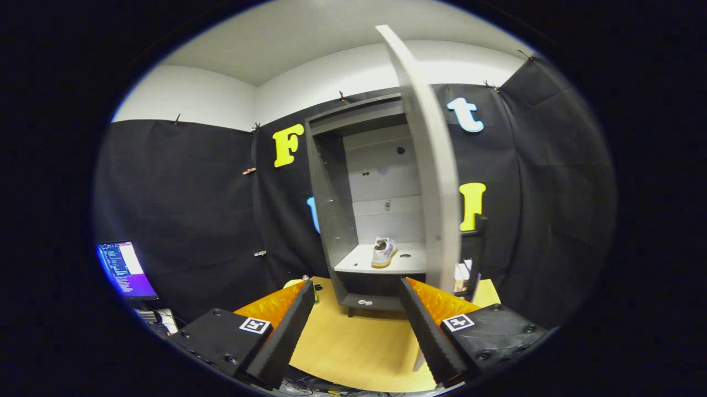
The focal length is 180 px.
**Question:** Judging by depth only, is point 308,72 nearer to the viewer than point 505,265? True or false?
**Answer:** False.

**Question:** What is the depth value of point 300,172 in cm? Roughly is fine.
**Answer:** Around 112 cm.

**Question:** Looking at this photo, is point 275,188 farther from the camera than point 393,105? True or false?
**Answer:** True.

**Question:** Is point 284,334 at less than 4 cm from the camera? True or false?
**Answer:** False.

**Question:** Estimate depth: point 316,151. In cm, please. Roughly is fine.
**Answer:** Around 62 cm.

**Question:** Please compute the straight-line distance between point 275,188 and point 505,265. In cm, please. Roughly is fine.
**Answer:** Around 171 cm.

